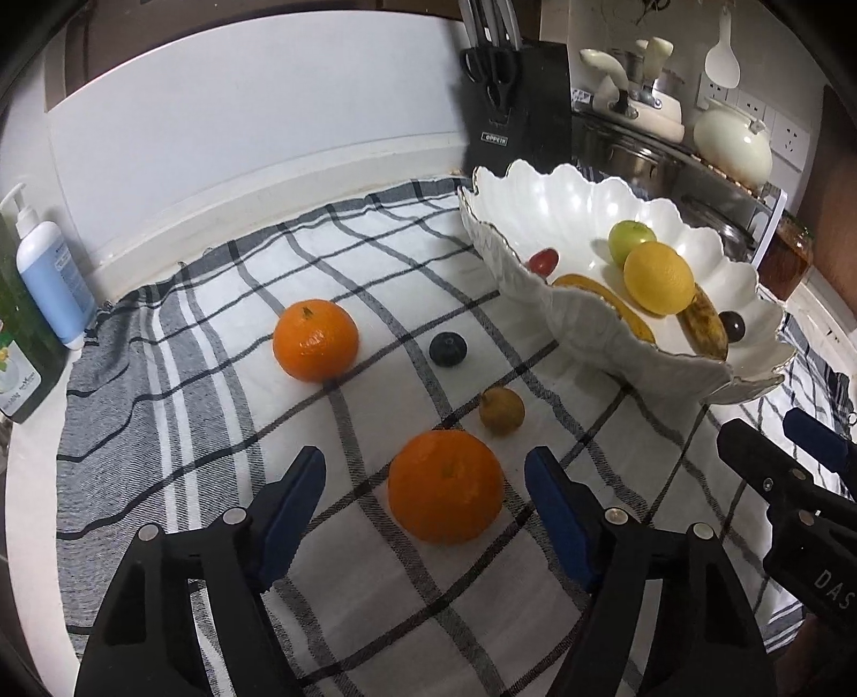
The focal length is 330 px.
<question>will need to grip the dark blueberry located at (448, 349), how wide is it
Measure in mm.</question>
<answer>21 millimeters</answer>
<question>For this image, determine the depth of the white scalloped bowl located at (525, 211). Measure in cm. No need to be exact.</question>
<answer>27 centimeters</answer>
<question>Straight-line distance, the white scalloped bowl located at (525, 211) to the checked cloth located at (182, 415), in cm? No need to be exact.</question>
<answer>31 centimeters</answer>
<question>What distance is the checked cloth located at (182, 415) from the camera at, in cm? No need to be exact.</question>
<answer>16 centimeters</answer>
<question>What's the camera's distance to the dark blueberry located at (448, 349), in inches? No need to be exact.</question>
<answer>7 inches</answer>
